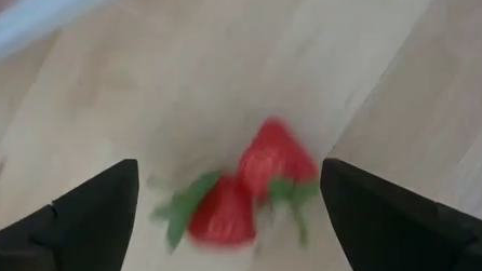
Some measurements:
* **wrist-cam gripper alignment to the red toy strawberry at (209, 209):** left by 0.3 inches, then down by 1.0 inches
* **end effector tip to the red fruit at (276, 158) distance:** 1.2 inches
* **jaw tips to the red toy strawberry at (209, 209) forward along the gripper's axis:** 0.8 inches
